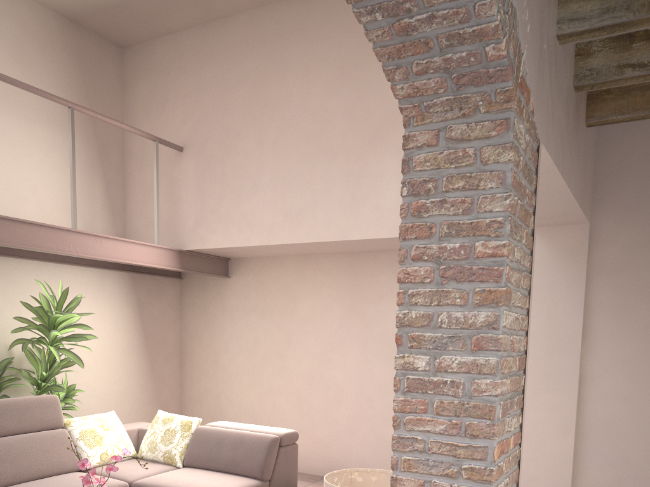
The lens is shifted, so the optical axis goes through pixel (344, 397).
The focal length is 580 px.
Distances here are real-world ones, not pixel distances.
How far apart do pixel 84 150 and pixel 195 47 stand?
1.43 metres

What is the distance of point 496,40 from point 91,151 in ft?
16.5

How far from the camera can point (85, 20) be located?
528cm

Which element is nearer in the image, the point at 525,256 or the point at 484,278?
the point at 484,278

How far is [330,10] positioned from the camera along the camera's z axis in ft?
15.3

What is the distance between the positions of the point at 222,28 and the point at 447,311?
461 cm

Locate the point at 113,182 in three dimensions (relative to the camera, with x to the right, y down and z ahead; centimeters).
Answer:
(-234, -218, 583)

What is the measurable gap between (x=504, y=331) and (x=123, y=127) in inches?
171

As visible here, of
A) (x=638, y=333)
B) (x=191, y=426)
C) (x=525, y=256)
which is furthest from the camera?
(x=191, y=426)

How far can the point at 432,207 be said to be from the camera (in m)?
2.03

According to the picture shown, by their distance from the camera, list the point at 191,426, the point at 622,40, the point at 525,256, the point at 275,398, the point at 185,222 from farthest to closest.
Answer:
the point at 275,398
the point at 185,222
the point at 191,426
the point at 622,40
the point at 525,256

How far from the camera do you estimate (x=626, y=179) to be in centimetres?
377

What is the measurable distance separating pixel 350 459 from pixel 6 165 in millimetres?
3998

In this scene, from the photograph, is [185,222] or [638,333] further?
[185,222]

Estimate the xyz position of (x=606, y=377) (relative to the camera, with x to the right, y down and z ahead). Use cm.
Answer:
(179, -13, 393)

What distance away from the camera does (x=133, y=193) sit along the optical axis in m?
5.90

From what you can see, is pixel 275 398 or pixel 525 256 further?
pixel 275 398

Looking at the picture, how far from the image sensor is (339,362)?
5.69 metres

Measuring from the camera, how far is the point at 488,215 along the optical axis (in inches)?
76.5

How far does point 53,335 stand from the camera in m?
4.52

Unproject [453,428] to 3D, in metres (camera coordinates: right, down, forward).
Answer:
(0.39, 0.11, 2.06)

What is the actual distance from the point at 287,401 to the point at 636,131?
12.6 feet

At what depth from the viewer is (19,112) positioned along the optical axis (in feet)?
16.2
